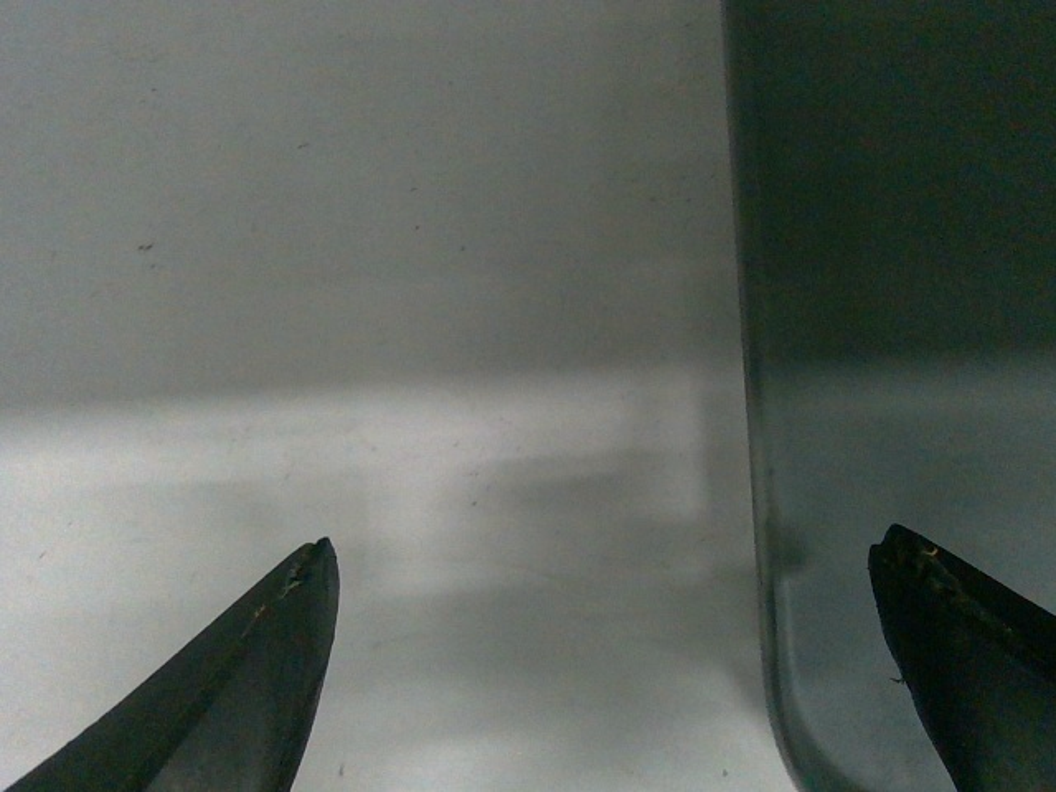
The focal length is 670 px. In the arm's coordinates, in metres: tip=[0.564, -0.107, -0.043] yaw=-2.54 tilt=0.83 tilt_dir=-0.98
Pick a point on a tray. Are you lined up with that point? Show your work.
Tray: at (900, 332)
Where the gripper would land, going straight down: (594, 566)
Error right in the picture ≈ 0.056 m
Error up in the picture ≈ 0.039 m
Picture right, in the arm's axes = (cos(yaw), sin(yaw)) = (cos(-2.54), sin(-2.54)) = (-0.824, -0.566)
Picture up, in the arm's axes = (-sin(yaw), cos(yaw)) = (0.566, -0.824)
Move = error right * picture right + error up * picture up = 0.056 * (-0.824, -0.566) + 0.039 * (0.566, -0.824) = (-0.024, -0.064) m
New position = tip + move = (0.564, -0.107) + (-0.024, -0.064) = (0.540, -0.171) m
Length of the move = sqrt((-0.024)^2 + (-0.064)^2) = 0.068 m
Lined up (within 0.02 m)? 0.068 >= 0.02, so no
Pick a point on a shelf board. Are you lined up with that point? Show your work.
Shelf board: at (365, 495)
Where the gripper would land, going straight down: (594, 566)
Error right in the picture ≈ -0.040 m
Error up in the picture ≈ 0.013 m
Picture right, in the arm's axes = (cos(yaw), sin(yaw)) = (cos(-2.54), sin(-2.54)) = (-0.824, -0.566)
Picture up, in the arm's axes = (-sin(yaw), cos(yaw)) = (0.566, -0.824)
Move = error right * picture right + error up * picture up = -0.040 * (-0.824, -0.566) + 0.013 * (0.566, -0.824) = (0.040, 0.012) m
New position = tip + move = (0.564, -0.107) + (0.040, 0.012) = (0.604, -0.095) m
Length of the move = sqrt(0.040^2 + 0.012^2) = 0.042 m
Lined up (within 0.02 m)? 0.042 >= 0.02, so no
